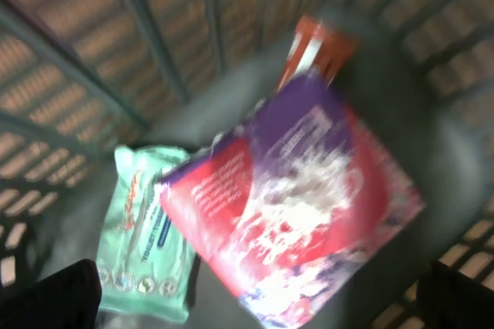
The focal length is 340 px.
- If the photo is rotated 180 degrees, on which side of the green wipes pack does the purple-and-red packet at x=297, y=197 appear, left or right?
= left
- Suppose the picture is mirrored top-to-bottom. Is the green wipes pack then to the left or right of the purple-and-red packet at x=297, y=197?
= left
